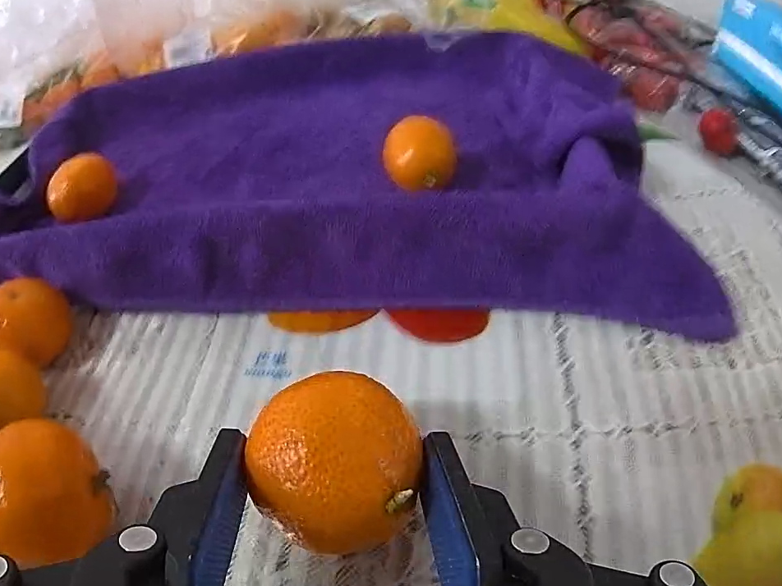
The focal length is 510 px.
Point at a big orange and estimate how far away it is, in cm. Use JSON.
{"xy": [335, 459], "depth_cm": 9.8}
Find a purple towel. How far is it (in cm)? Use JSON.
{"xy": [244, 240], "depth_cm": 17.1}
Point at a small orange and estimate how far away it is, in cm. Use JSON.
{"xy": [43, 503], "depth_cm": 10.7}
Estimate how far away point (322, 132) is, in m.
0.273
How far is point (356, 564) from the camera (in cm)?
11.8
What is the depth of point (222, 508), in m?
0.090
